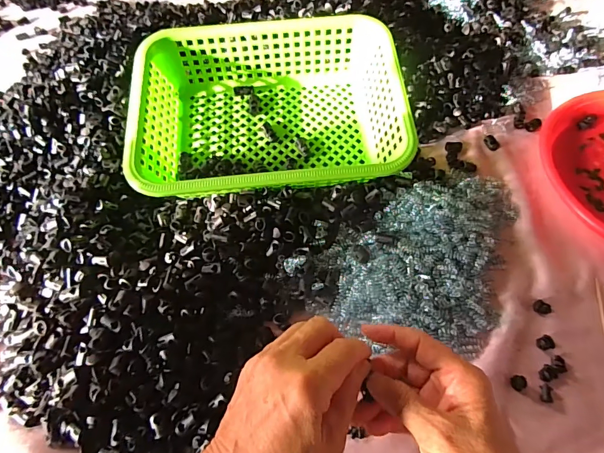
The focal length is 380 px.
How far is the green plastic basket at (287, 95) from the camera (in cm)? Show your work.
Opposite edges: (125, 126), (409, 102)
Physical size ≈ 33.7 cm
Size in the image = √((409 − 125)² + (126 − 102)²) = 285 px
Distance = focal length × physical size / size in the image = 380 × 33.7 / 285 = 44.9 cm
